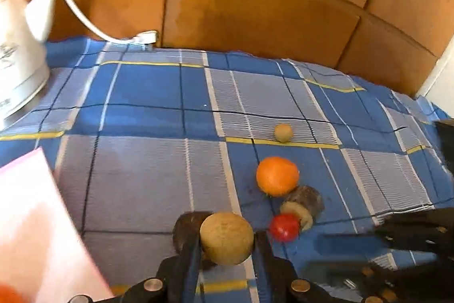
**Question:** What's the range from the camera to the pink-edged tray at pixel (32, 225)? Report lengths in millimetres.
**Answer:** 159mm from the camera.

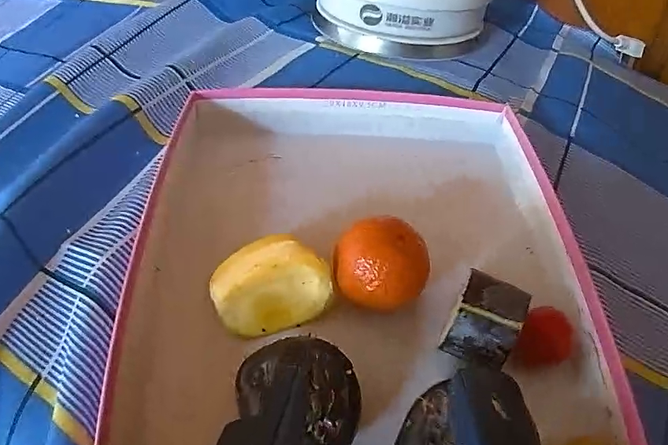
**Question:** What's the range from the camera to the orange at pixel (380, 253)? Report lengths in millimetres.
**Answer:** 185mm from the camera.

